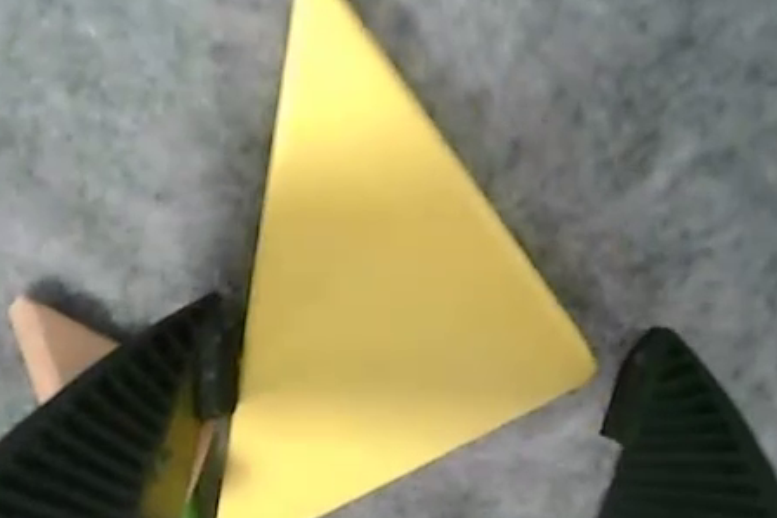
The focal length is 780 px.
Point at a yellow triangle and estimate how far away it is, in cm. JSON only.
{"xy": [404, 331], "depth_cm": 10.8}
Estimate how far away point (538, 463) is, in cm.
12.4
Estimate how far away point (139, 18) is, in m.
0.097
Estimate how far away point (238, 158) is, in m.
0.104
